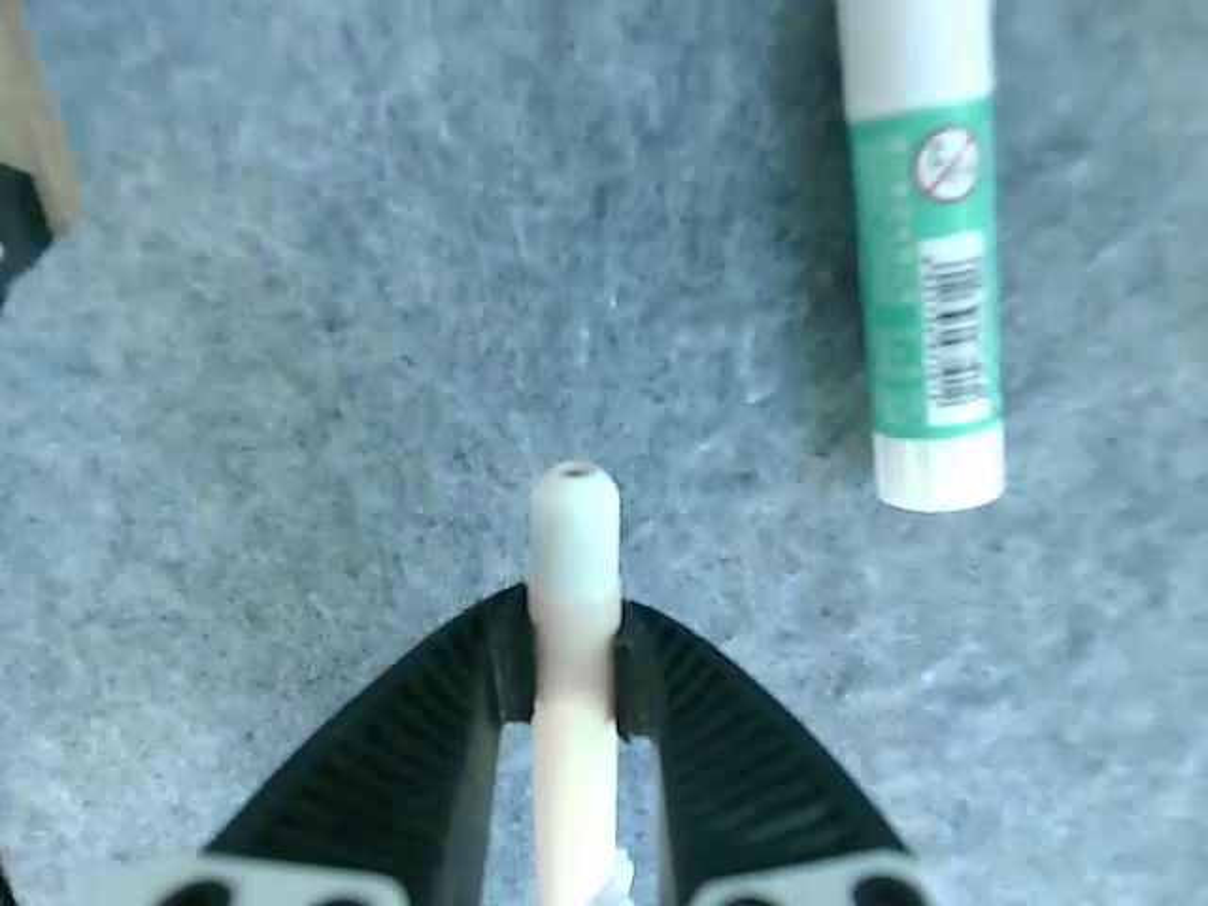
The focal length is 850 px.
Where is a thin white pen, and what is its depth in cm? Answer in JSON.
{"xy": [572, 548], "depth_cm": 10.8}
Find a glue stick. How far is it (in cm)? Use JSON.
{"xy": [922, 246], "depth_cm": 12.1}
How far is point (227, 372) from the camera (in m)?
0.137
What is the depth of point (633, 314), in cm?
13.8
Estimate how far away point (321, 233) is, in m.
0.132
